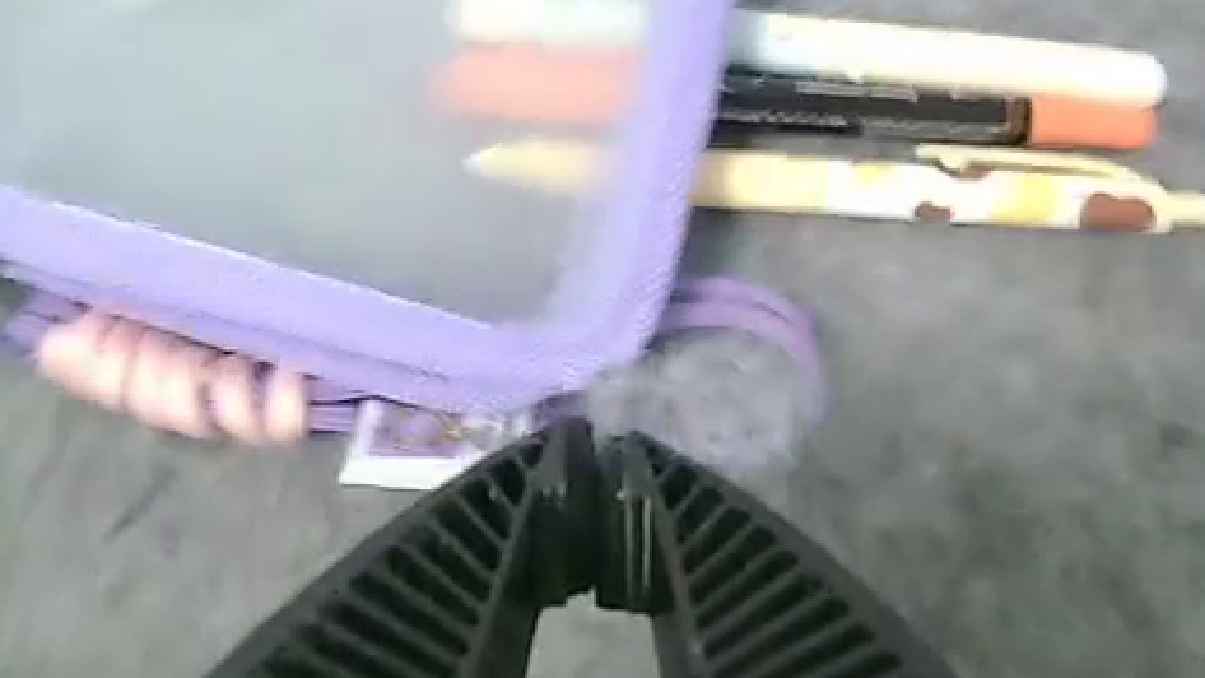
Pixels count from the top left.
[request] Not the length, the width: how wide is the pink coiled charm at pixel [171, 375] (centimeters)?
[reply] ~1.6 centimeters.
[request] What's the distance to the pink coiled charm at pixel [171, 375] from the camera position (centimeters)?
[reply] ~19.7 centimeters.
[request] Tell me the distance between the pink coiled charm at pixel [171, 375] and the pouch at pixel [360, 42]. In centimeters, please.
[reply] ~7.8 centimeters.
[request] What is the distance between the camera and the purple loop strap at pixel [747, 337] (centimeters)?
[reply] ~21.8 centimeters.
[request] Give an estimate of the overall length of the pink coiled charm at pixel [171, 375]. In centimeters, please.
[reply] ~4.9 centimeters.
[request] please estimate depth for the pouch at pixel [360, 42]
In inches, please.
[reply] ~9.3 inches.
